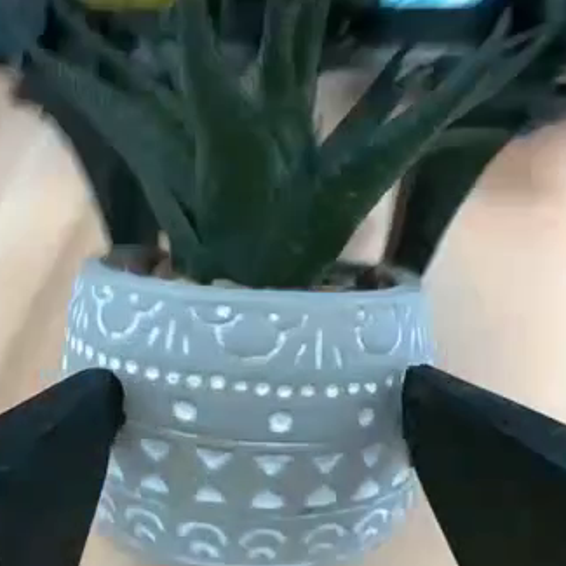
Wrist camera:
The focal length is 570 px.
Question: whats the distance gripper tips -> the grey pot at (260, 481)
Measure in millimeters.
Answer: That's about 16 mm.

